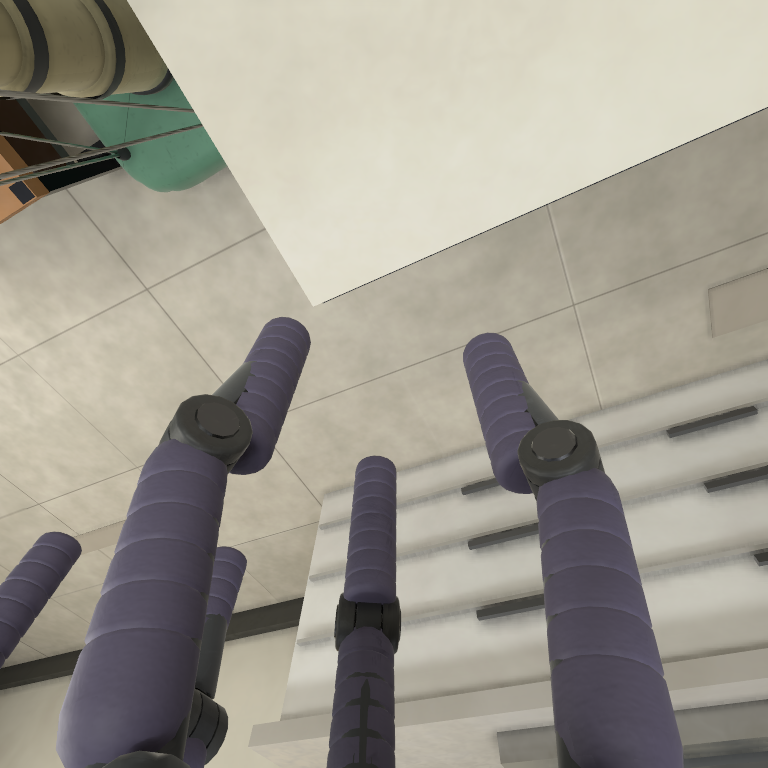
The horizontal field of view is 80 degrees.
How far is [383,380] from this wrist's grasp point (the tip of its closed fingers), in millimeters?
1487

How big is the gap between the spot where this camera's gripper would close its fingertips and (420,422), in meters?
1.600

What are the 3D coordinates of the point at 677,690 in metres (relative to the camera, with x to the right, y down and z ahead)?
(0.593, 0.619, 0.926)

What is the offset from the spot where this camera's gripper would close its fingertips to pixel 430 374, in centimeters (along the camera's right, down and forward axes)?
(16.2, -4.2, 146.3)

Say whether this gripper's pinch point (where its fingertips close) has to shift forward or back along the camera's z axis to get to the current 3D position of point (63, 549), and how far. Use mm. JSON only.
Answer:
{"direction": "forward", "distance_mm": 20}

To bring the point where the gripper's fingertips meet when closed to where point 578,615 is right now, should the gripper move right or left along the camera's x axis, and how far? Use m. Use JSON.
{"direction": "right", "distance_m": 0.026}

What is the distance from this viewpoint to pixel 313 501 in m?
1.998

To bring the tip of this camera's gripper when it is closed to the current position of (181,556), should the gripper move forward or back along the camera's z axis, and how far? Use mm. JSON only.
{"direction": "back", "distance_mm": 67}

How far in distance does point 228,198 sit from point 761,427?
1.661 metres

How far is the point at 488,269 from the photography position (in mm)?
1370

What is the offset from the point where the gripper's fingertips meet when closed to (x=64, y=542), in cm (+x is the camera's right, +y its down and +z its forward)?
(-10.5, 4.4, 2.1)

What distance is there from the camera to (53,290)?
1.473 metres

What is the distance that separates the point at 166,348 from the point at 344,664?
165.9cm

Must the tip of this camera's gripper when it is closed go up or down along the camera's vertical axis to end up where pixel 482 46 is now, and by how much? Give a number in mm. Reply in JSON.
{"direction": "up", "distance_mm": 357}

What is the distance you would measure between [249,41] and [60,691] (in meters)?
3.666

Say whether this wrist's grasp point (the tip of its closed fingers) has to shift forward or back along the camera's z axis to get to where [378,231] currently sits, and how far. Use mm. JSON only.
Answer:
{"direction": "forward", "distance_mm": 457}

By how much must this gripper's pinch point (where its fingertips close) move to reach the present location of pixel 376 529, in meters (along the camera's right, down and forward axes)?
(-0.002, 0.033, 0.000)

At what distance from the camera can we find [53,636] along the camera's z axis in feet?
9.238

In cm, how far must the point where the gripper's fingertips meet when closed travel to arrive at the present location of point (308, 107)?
50.3

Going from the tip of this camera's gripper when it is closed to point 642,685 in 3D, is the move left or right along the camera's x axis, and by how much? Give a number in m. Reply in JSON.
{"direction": "right", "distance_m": 0.031}
